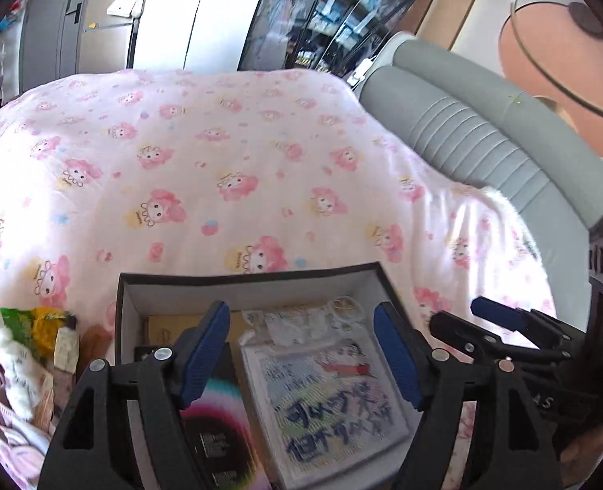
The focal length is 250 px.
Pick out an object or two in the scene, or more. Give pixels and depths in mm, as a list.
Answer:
- tan box [168, 326]: 241 mm
- grey padded headboard [482, 139]: 613 mm

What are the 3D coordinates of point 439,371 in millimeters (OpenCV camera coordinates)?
(46, 42, 65)

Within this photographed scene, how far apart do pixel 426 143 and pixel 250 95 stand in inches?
26.49

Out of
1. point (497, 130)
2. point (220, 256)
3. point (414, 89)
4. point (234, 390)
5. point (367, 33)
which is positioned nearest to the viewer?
point (234, 390)

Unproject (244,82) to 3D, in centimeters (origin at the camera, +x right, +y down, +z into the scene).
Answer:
(-22.2, -63.5, 79.6)

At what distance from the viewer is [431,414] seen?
49mm

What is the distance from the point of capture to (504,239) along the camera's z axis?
0.421 metres

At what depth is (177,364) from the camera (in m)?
0.069

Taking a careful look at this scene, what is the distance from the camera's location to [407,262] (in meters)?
0.443

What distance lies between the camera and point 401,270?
42.9 centimetres

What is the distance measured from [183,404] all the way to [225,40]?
1.858 metres

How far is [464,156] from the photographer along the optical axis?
663 mm

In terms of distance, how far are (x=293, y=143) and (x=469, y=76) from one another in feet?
2.628

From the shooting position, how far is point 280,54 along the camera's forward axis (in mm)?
1394

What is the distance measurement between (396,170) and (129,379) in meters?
0.658

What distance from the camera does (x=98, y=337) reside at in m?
0.202

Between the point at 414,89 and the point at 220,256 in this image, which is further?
the point at 414,89

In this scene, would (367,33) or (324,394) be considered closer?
(324,394)
